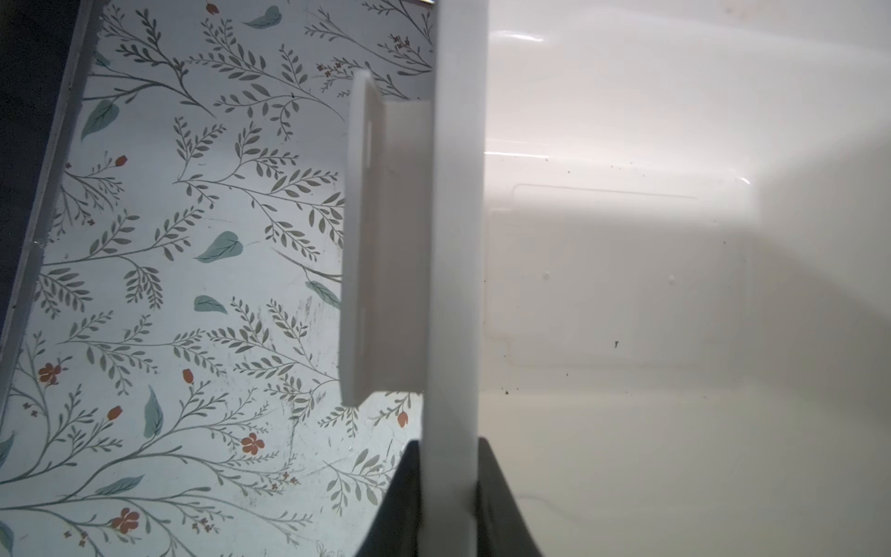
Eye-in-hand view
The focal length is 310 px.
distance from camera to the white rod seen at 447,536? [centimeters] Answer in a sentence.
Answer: The white rod seen at 447,536 sits about 7.0 cm away.
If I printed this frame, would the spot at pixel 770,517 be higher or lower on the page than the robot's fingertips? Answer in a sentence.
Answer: In the frame, the spot at pixel 770,517 appears lower than the robot's fingertips.
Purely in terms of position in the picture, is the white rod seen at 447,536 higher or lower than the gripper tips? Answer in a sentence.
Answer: The white rod seen at 447,536 is lower in the picture.
